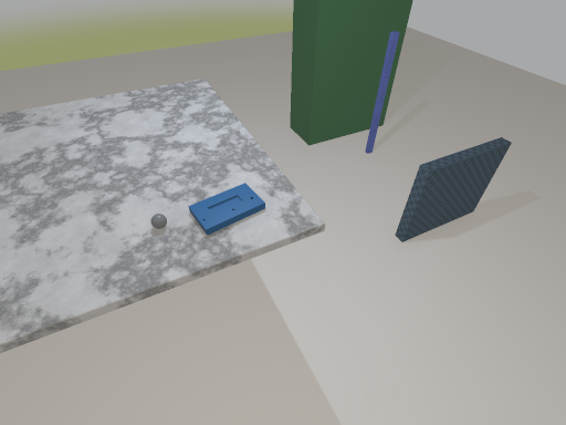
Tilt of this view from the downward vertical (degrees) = 47
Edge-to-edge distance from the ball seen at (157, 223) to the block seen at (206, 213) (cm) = 6.6
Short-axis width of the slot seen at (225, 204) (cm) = 3.2
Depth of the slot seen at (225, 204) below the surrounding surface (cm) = 0.6
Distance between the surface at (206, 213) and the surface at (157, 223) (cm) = 12.4
